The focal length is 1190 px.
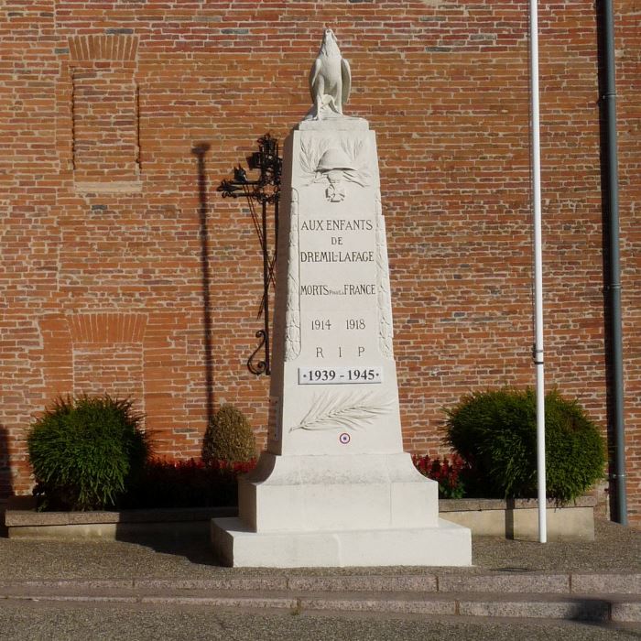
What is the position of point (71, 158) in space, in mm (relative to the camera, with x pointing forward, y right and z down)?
(13938, -2910, -1892)

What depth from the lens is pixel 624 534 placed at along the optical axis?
444 inches

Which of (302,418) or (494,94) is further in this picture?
(494,94)

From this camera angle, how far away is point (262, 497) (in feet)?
29.6

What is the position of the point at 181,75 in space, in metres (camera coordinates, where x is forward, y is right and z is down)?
(14.09, -1.64, -2.90)

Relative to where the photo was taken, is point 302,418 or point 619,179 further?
point 619,179

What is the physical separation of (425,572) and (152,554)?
2.37 m

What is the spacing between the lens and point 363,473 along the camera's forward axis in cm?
932

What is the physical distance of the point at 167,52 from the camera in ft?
46.2

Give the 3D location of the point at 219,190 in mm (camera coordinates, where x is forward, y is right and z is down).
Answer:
(14039, -1193, -1528)

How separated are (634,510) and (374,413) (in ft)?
20.6

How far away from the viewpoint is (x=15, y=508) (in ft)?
37.5

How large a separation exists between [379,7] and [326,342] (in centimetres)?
637

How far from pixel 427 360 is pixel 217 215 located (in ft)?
9.94

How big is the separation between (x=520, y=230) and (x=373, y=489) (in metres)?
6.07

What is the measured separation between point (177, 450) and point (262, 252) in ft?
8.27

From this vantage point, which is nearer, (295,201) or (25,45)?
(295,201)

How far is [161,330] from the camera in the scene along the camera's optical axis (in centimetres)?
1391

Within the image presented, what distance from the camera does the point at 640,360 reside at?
1453 cm

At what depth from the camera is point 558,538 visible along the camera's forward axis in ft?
35.4

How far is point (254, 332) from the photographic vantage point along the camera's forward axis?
14023mm
